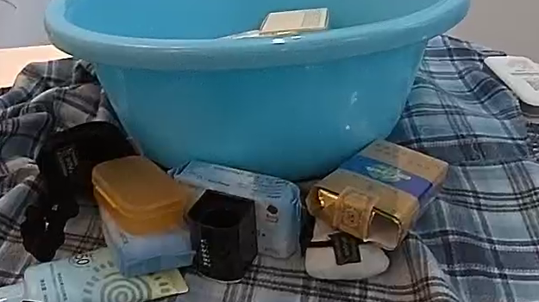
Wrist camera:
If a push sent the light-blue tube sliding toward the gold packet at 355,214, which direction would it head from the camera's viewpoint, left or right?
Right
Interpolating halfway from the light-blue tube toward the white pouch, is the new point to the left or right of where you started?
Right
